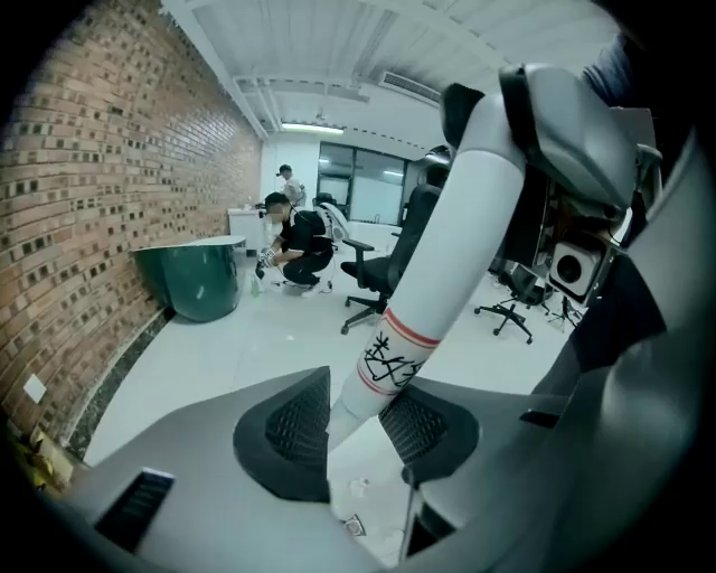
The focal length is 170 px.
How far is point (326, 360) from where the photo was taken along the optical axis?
3.210 feet

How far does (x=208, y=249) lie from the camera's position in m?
0.85

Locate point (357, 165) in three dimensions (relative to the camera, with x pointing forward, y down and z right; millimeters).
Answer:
(4233, -3253, 132)

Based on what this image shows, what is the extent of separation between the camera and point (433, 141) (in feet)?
11.15

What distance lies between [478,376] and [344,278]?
1.79 metres

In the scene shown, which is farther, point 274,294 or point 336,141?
point 336,141

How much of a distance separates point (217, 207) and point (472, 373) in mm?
3196

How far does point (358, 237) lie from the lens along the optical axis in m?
4.65

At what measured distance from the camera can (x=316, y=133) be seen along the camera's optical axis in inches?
136.23

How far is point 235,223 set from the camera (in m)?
2.22

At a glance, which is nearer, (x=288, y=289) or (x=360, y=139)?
(x=288, y=289)

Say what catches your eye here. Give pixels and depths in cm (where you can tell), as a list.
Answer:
- crouching person [294, 246]
- green tub [201, 280]: 89.9 cm
- white handle [425, 301]

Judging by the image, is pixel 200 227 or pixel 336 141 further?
pixel 336 141

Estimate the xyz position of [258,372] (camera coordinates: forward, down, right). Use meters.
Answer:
(0.826, 0.530, -0.538)

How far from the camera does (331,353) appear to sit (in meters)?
1.04

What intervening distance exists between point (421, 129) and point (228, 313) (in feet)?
16.34

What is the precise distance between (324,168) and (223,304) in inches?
170.54

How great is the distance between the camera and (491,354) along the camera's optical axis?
1.07 m
